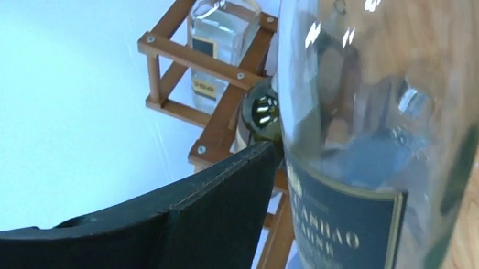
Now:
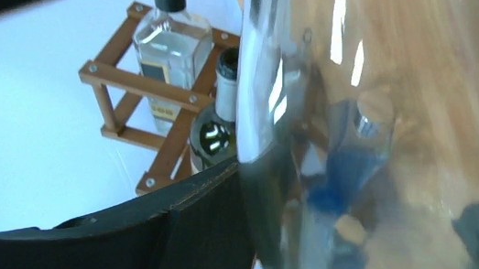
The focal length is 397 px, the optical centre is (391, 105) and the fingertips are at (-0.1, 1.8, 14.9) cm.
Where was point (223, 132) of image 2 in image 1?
[275, 106]
